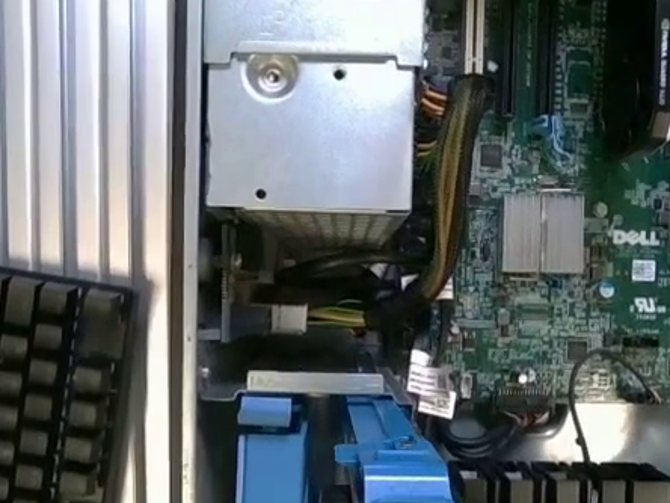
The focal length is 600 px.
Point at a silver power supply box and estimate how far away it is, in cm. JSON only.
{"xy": [314, 35], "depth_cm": 17.8}
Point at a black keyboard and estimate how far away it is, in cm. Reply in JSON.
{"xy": [3, 413], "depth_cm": 31.9}
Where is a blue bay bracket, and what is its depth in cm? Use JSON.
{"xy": [402, 473], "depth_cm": 13.0}
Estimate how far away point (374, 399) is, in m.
0.20
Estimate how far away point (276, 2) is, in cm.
17.7
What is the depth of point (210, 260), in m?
0.20
